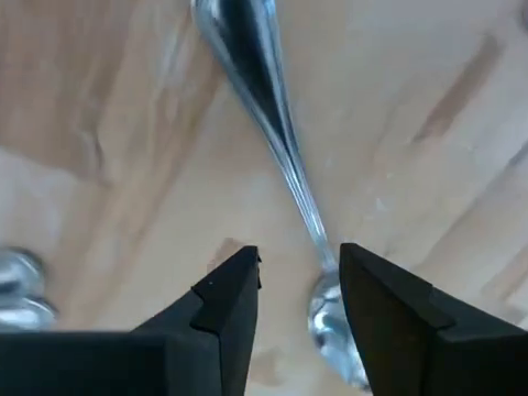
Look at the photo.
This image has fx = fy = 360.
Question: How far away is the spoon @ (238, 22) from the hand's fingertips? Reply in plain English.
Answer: I'd put it at 7.6 cm.

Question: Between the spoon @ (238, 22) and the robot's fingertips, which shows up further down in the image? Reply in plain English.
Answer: In the image, the robot's fingertips appear further down.

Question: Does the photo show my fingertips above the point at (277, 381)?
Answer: Yes.

